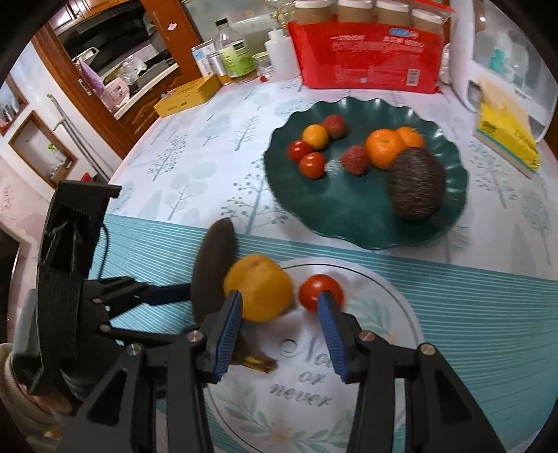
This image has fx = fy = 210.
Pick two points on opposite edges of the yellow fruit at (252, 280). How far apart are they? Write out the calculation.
True span ≈ 5.3 cm
Opposite edges: (237, 260), (280, 314)
Span in the image = √((280 − 237)² + (314 − 260)²) = 69 px
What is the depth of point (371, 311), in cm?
16.1
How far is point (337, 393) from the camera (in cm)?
13.7
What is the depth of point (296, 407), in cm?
13.8
